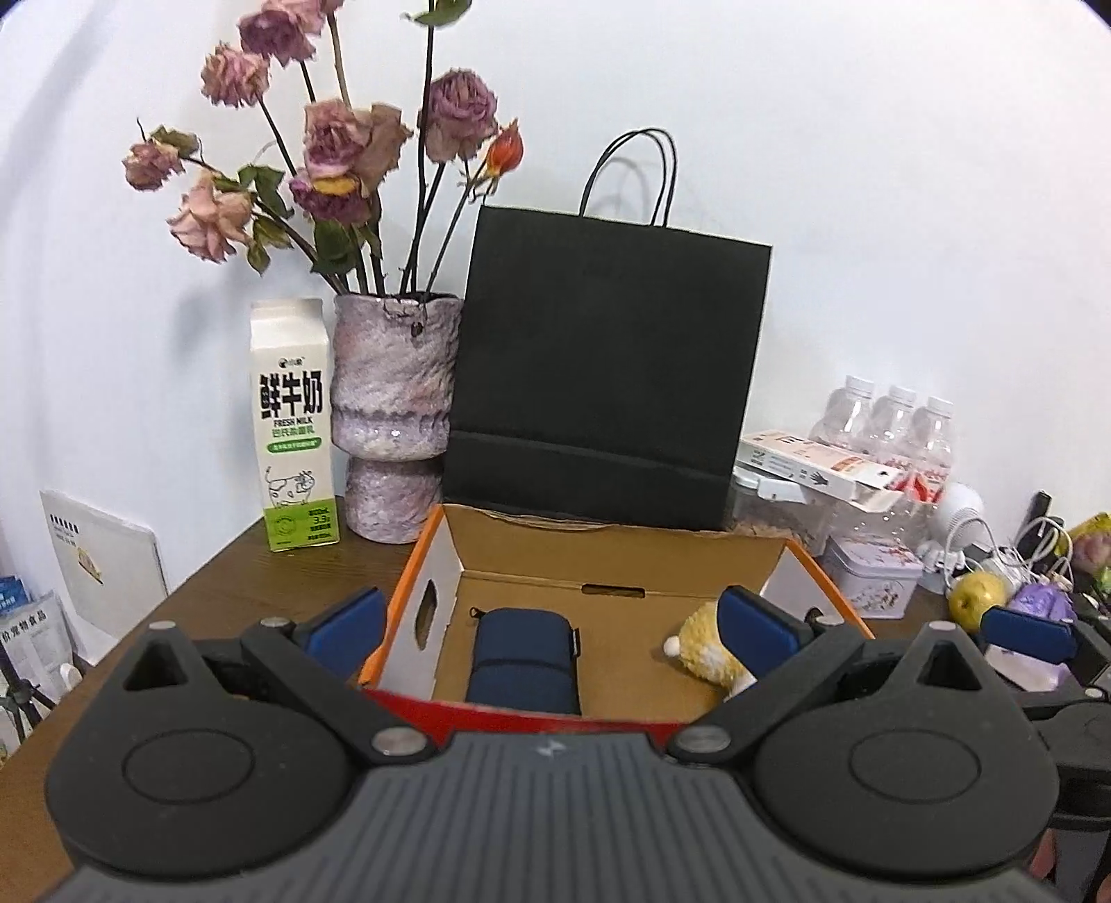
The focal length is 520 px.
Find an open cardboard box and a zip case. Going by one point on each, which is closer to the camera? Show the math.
Open cardboard box: at (612, 555), depth ≈ 45.1 cm
Zip case: at (525, 656), depth ≈ 32.2 cm
Depths: 32.2 < 45.1
Closer: zip case
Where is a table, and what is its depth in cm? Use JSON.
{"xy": [230, 590], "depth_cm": 37.4}
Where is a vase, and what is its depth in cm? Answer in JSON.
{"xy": [392, 417], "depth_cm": 43.8}
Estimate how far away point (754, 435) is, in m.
0.502
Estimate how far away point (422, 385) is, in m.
0.441
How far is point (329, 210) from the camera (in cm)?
32.5
